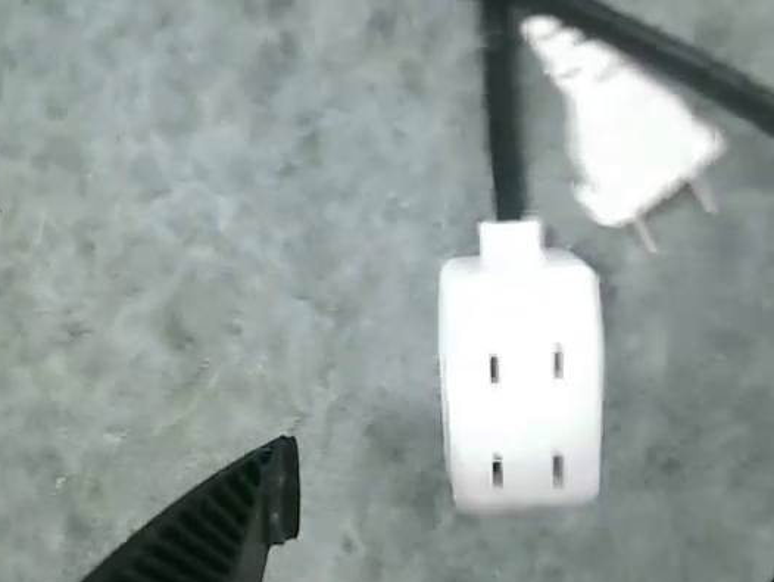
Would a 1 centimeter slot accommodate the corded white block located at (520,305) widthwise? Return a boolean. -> false
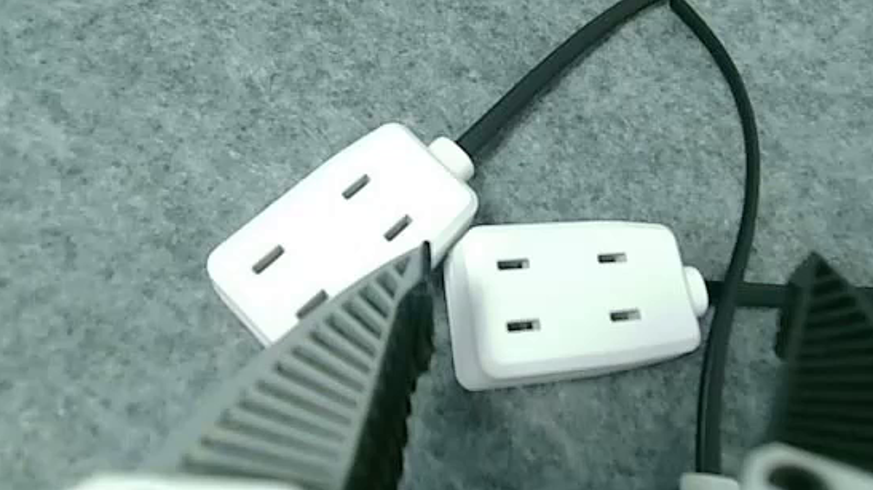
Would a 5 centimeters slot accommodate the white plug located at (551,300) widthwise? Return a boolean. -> true
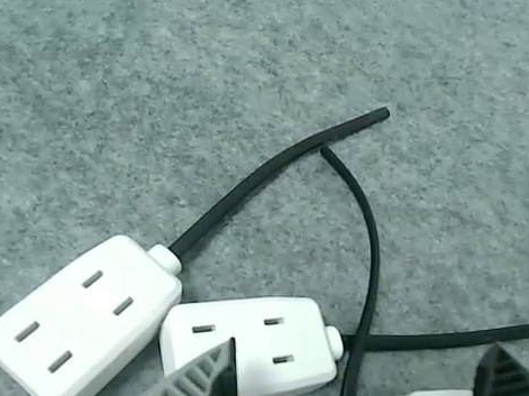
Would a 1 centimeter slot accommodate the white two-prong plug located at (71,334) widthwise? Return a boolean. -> false
